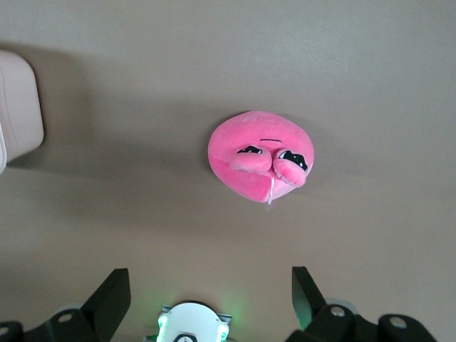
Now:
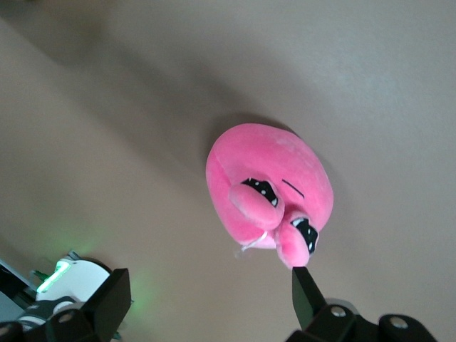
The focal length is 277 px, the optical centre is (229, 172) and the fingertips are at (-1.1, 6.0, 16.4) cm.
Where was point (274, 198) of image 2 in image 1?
[259, 150]
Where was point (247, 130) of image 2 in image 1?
[221, 127]
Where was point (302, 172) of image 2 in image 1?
[269, 127]
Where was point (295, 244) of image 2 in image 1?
[288, 168]
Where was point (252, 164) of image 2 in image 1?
[236, 143]
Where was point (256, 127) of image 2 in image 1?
[226, 123]
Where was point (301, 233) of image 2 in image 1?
[289, 159]
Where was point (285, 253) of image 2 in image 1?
[287, 177]
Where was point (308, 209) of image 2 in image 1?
[288, 146]
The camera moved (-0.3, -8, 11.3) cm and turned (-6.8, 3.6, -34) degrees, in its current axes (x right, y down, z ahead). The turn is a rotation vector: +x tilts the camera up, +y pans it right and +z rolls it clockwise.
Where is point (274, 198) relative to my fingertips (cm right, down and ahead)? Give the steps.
Same point in image 1: (259, 150)
Lens distortion: small
Without the rotation = (259, 150) rotated by (6.8, -3.6, 34) degrees = (259, 134)
Shift in y = 134 − 198 = -64 px
Pixels from centre = 134 − 172 = -38 px
Depth = (focal length × move down − pixels from centre × move ahead) ÷ shift = (277 × (-8) − (-38) × 11.3) ÷ (-64) = (-2216 − (-429.4)) ÷ (-64) = -1786.6 ÷ (-64) = 27.9 cm
Right of the camera = (x − centre x) × depth ÷ focal length = (274 − 229) × 27.9 ÷ 277 = 4.5 cm
Down from the camera = (y − centre y) × depth ÷ focal length = (198 − 172) × 27.9 ÷ 277 = 2.6 cm
Offset = (right, down, depth) − fingertips = (4.5, 2.6, 27.9) − (-1.1, 6.0, 16.4) = (5.6, -3.4, 11.5) cm
Is that point where the fingertips would close? no
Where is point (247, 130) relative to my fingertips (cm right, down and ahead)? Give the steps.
Same point in image 1: (221, 127)
Lens distortion: small
Without the rotation = (221, 127) rotated by (6.8, -3.6, 34) degrees = (241, 93)
Shift in y = 93 − 130 = -37 px
Pixels from centre = 93 − 172 = -79 px
Depth = (focal length × move down − pixels from centre × move ahead) ÷ shift = (277 × (-8) − (-79) × 11.3) ÷ (-37) = (-2216 − (-892.7)) ÷ (-37) = -1323.3 ÷ (-37) = 35.8 cm
Right of the camera = (x − centre x) × depth ÷ focal length = (247 − 229) × 35.8 ÷ 277 = 2.3 cm
Down from the camera = (y − centre y) × depth ÷ focal length = (130 − 172) × 35.8 ÷ 277 = -5.4 cm
Offset = (right, down, depth) − fingertips = (2.3, -5.4, 35.8) − (-1.1, 6.0, 16.4) = (3.4, -11.4, 19.4) cm
Is that point where the fingertips would close? no
